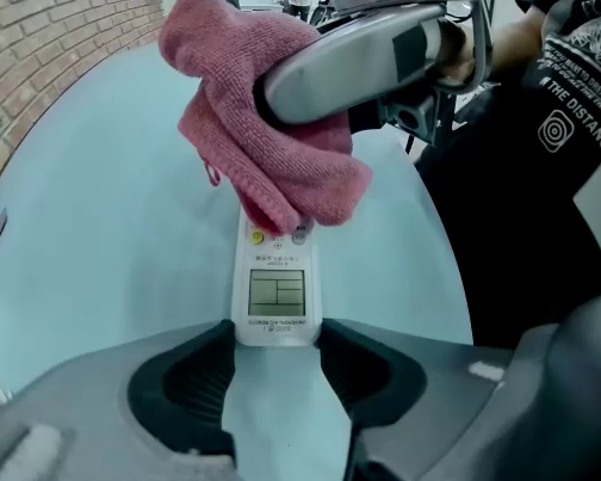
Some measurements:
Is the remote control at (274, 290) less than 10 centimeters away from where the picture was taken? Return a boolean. True
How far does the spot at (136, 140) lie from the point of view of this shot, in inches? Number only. 5
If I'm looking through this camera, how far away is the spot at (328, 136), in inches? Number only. 4
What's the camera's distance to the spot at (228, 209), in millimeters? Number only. 125
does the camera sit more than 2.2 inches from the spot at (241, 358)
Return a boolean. True
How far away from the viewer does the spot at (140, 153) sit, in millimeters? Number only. 127
